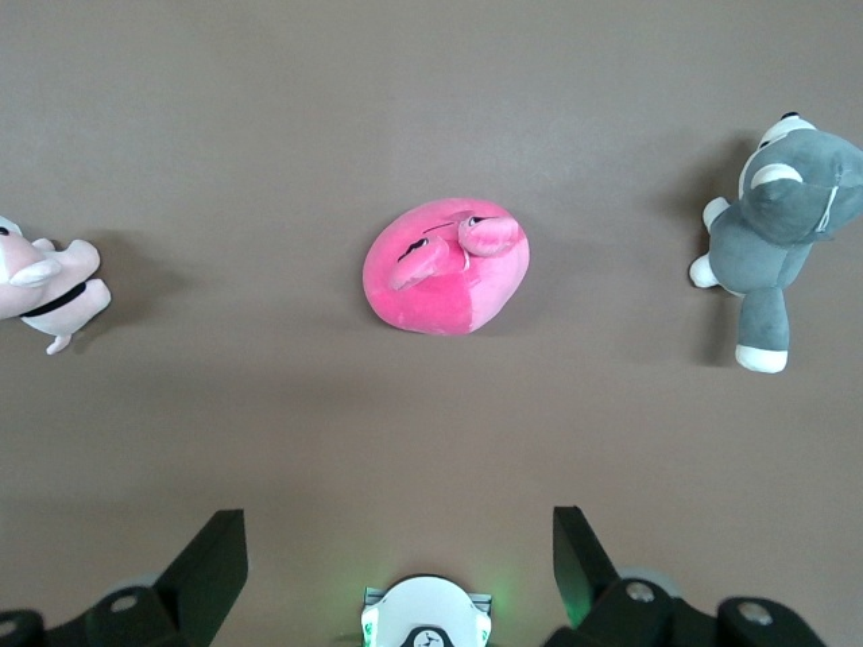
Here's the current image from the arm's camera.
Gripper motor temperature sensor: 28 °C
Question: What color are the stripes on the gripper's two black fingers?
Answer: The two black fingers have no stripes; they are plain black.

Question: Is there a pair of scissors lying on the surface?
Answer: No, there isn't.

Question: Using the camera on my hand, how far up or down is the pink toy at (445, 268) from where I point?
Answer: Up: 74 mm

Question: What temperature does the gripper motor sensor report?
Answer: 28 °C

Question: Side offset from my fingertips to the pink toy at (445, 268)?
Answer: Right: 25 mm

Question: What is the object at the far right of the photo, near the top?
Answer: It is a stuffed animal toy.

